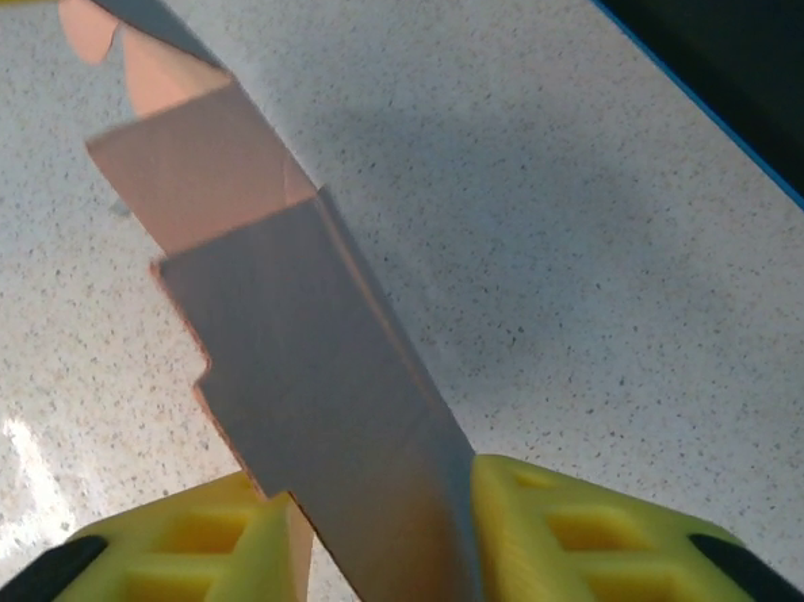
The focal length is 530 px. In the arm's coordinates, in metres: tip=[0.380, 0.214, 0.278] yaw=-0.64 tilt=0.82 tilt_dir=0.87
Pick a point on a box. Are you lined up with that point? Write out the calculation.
Box: at (303, 345)
Spot straight below the gripper: (392, 479)
Gap right in the image ≈ -0.015 m
Gap up in the image ≈ 0.020 m
Image right, in the arm's axes = (cos(yaw), sin(yaw)) = (cos(-0.64), sin(-0.64)) = (0.802, -0.597)
Image up, in the arm's axes = (-sin(yaw), cos(yaw)) = (0.597, 0.802)
Move = gap right × image right + gap up × image up = -0.015 × (0.802, -0.597) + 0.020 × (0.597, 0.802) = (0.000, 0.025) m
Goal = tip + move = (0.380, 0.214) + (0.000, 0.025) = (0.380, 0.239) m
Length of the move = √(0.000² + 0.025²) = 0.025 m
Lined up (within 0.02 m)? 0.025 ≥ 0.02, so no
